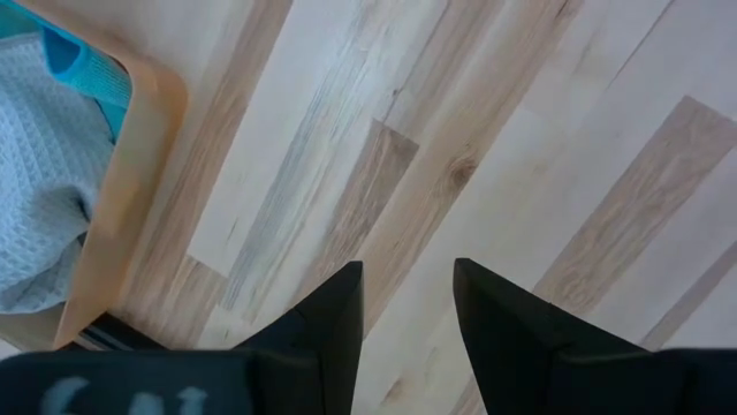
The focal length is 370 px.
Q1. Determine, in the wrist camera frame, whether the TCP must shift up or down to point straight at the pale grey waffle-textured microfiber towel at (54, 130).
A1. It's up.

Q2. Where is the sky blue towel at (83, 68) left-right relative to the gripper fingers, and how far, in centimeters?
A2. My estimate is 19.0 centimetres to the left.

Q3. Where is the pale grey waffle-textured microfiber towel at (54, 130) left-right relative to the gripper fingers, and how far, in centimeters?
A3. Estimate: 22.8 centimetres to the left.

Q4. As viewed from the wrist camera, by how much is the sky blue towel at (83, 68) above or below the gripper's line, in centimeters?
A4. Approximately 6.1 centimetres up.

